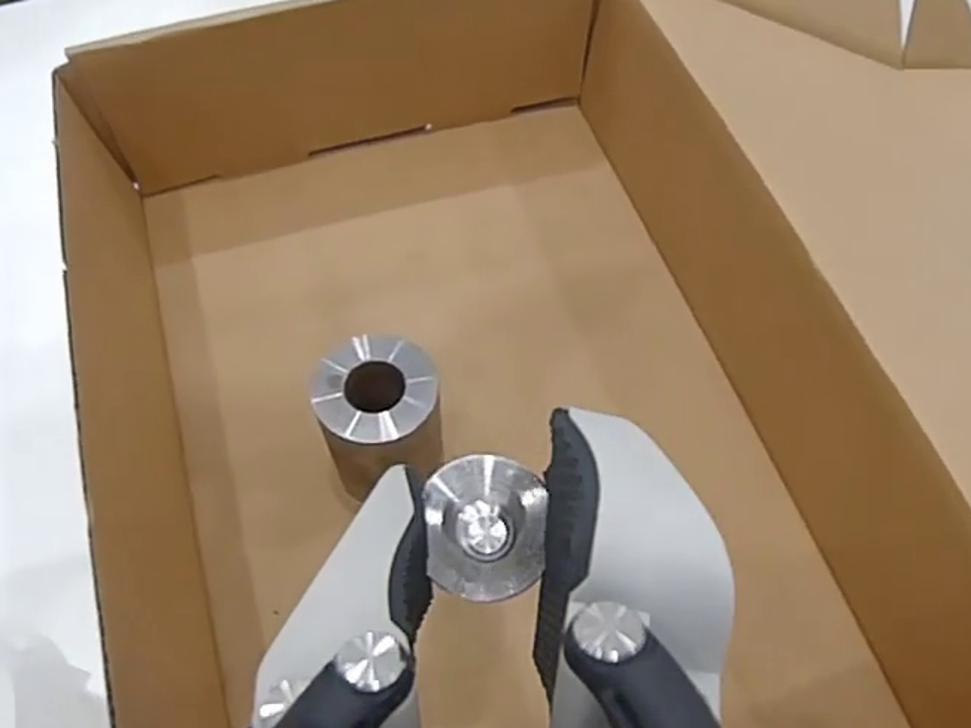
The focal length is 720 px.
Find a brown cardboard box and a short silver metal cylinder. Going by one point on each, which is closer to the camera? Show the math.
Brown cardboard box: at (683, 187), depth ≈ 26.8 cm
Short silver metal cylinder: at (372, 388), depth ≈ 21.9 cm
Depths: 21.9 < 26.8
Closer to the camera: short silver metal cylinder
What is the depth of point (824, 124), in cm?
27.5
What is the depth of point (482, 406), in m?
0.264
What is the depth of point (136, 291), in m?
0.260
